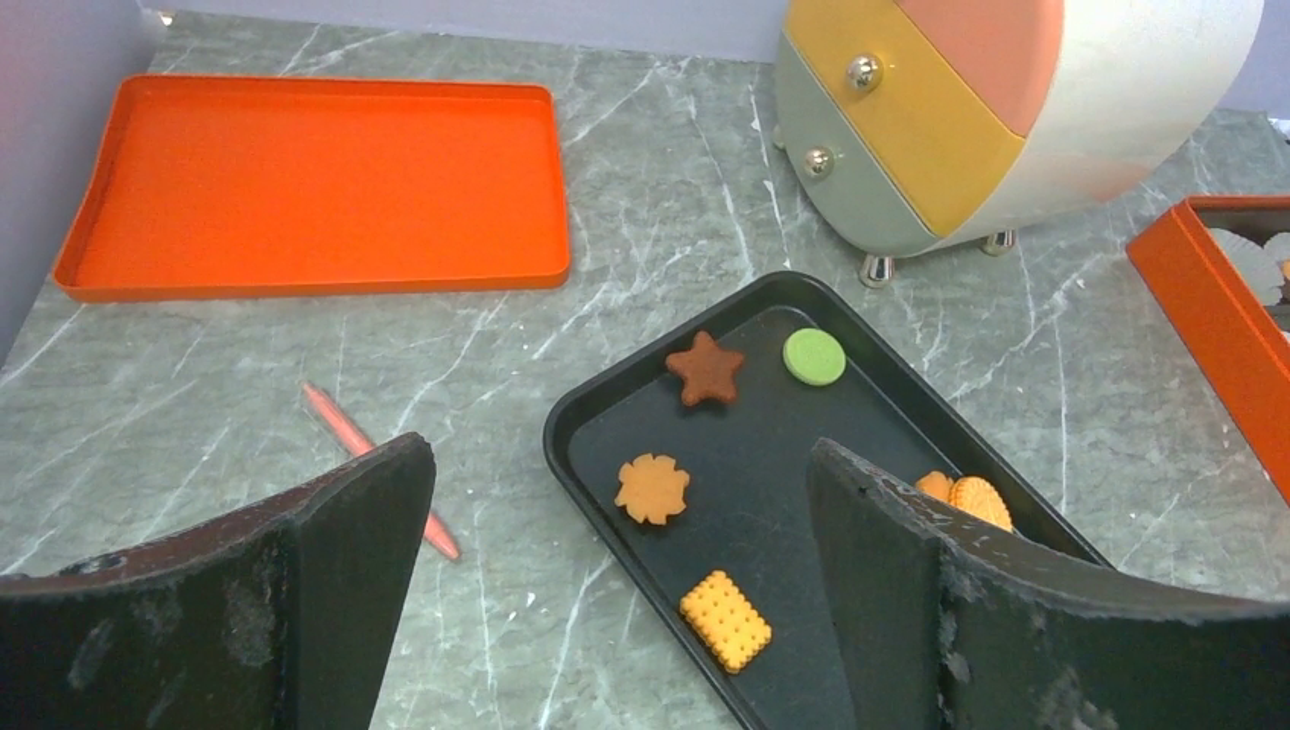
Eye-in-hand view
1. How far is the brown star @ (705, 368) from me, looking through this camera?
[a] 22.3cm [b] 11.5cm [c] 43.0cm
[c] 43.0cm
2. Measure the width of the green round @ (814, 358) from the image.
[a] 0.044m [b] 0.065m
[a] 0.044m
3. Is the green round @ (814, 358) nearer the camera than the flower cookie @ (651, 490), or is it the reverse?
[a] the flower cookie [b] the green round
[a] the flower cookie
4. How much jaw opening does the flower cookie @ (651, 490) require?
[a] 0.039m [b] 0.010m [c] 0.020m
[a] 0.039m
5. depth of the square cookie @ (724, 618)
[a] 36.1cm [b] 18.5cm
[a] 36.1cm
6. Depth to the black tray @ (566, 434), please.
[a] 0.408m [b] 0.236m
[a] 0.408m
